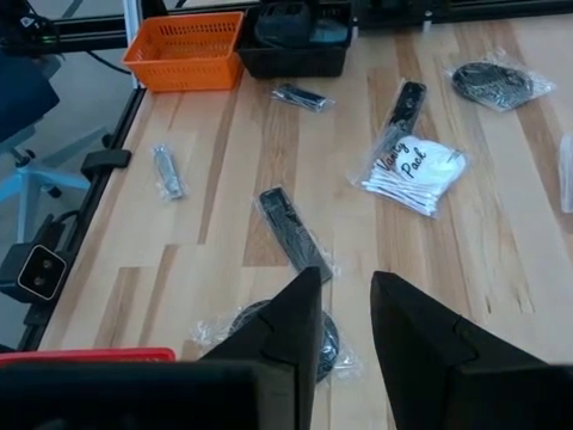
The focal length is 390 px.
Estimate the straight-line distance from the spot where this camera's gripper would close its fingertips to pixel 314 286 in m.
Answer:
0.022

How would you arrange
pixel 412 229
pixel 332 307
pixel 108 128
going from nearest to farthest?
pixel 332 307, pixel 412 229, pixel 108 128

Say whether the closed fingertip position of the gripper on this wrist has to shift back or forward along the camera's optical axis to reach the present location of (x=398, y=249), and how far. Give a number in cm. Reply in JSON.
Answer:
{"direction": "forward", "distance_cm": 26.5}

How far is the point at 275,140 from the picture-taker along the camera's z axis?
1.584ft

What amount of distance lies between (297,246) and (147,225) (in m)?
0.173

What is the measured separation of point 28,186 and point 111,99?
1.860 ft

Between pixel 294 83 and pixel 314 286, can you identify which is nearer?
pixel 314 286

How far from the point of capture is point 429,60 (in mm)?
526

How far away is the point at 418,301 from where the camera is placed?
0.079 metres

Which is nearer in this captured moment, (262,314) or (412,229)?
(262,314)

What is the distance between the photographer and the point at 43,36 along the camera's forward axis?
2.224 ft

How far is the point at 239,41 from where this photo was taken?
530 mm

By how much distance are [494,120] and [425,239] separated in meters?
0.192

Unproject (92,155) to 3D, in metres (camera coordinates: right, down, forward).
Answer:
(-0.245, -0.075, 0.504)

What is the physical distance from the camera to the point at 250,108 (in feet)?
1.718

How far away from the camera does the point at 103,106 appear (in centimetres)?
182.1

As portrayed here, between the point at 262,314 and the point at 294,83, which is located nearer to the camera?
the point at 262,314

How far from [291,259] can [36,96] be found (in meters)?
1.176

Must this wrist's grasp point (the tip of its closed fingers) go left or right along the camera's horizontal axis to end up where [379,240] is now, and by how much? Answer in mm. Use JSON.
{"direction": "right", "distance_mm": 75}

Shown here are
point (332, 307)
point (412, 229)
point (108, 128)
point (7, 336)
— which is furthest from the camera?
point (108, 128)

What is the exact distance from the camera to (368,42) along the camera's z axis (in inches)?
22.40

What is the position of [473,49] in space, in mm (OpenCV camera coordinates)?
(262, -232, 525)

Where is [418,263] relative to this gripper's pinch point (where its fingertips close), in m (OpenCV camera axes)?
(0.109, 0.027, 0.254)

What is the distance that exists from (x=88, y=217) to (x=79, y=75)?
1.883 metres

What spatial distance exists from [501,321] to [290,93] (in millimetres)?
370

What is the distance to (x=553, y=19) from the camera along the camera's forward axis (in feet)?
1.768

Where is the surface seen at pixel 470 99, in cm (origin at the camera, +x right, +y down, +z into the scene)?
(23.2, -14.5, 47.2)
